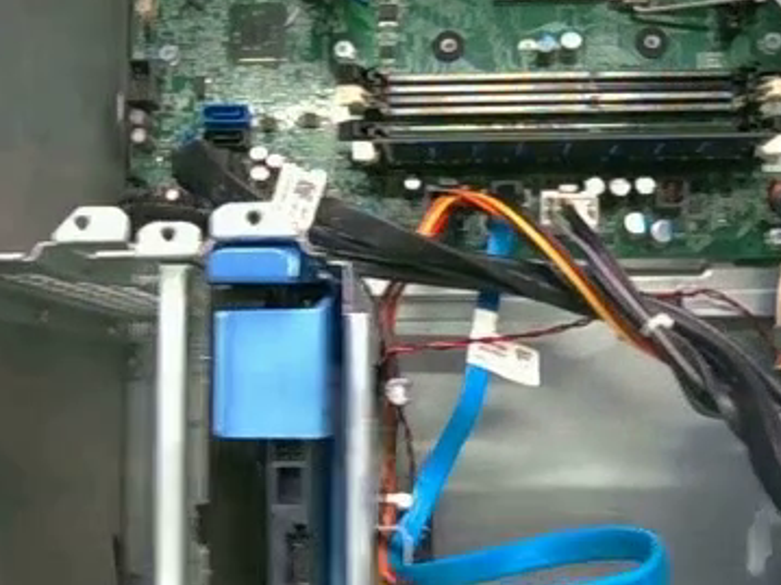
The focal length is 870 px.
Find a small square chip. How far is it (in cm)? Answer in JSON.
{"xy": [257, 22], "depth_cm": 32.5}
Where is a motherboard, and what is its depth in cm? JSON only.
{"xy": [403, 5], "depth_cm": 32.3}
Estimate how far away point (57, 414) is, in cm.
26.8
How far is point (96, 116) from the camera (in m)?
0.290
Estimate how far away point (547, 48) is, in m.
0.311
